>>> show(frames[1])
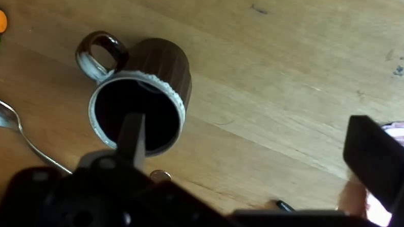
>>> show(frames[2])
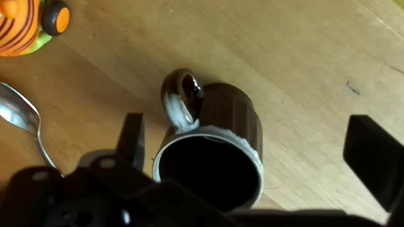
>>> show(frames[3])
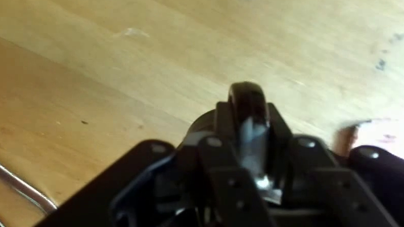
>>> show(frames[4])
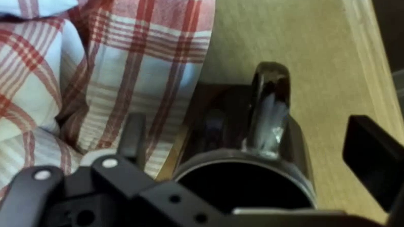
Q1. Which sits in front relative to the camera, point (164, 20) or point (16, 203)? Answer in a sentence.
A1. Point (16, 203) is nearer.

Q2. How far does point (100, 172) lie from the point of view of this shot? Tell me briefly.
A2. Depth: 11.0 cm.

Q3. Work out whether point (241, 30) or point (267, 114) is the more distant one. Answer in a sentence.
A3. It would be point (241, 30).

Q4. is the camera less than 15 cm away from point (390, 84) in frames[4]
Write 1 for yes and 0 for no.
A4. 0

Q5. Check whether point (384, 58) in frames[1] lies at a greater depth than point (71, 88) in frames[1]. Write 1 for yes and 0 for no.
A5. 0

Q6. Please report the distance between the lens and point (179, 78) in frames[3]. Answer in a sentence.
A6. Its depth is about 33.1 cm.

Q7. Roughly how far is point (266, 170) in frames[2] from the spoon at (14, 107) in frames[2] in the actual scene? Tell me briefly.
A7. Looks like 24.3 cm.

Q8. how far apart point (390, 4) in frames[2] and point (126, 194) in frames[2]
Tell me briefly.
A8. Approximately 25.0 cm.

